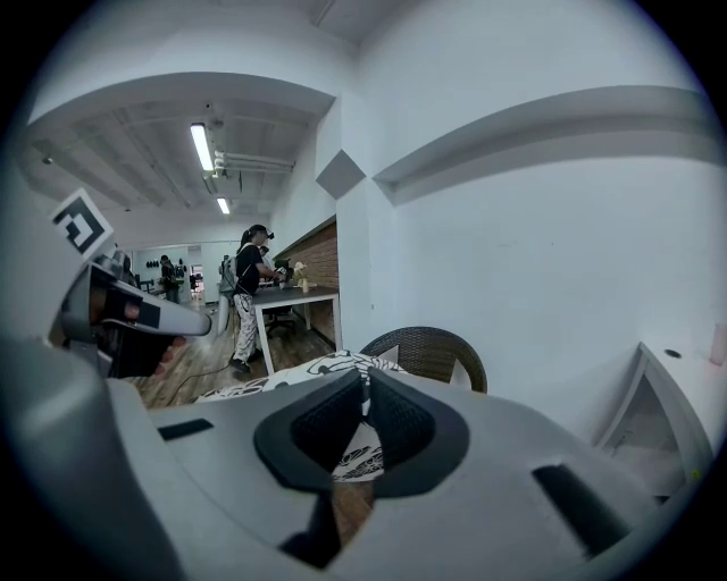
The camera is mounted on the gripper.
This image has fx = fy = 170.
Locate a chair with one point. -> 434,345
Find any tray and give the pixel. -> No tray in view, so I can't say.
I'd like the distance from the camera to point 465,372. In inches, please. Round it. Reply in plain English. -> Maybe 26 inches.
